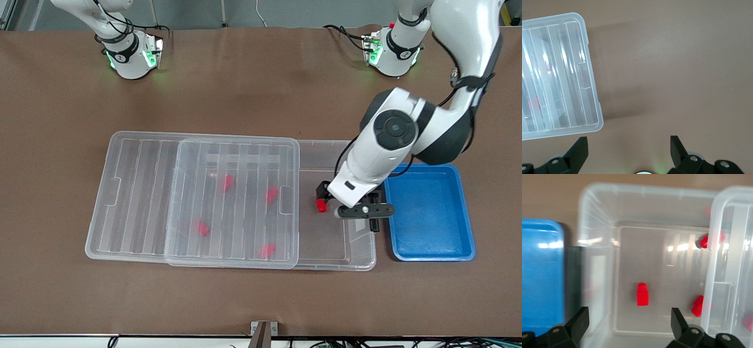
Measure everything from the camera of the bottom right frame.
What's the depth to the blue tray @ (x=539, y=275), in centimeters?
around 40.2 centimeters
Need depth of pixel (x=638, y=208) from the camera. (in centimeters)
around 28.8 centimeters
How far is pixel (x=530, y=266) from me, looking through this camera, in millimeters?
around 399 millimeters
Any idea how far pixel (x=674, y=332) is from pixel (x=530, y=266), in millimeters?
around 439 millimeters
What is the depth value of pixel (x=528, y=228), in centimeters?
around 38.7 centimeters
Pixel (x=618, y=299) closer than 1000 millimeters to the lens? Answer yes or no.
yes
